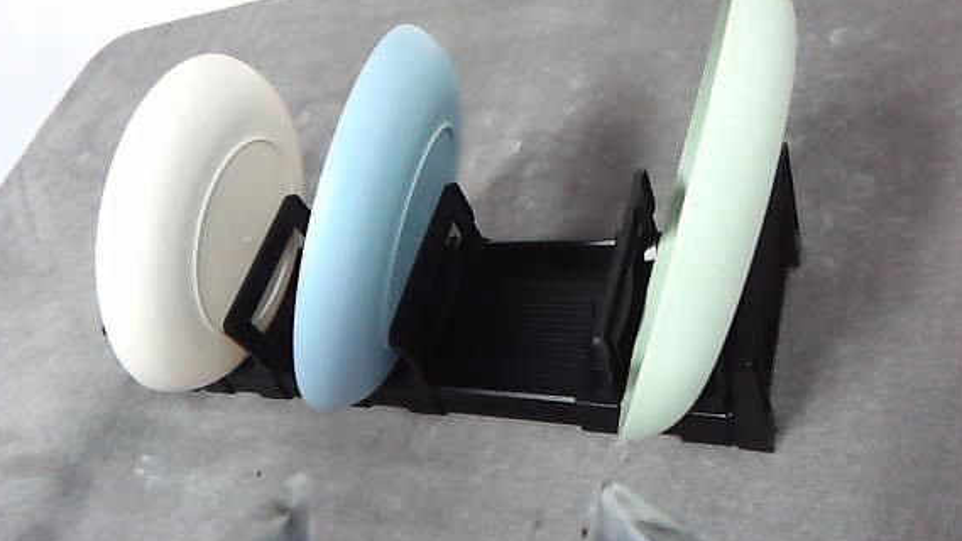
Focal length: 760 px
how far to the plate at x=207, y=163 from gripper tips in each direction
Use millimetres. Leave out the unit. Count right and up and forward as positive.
[-128, 22, 292]
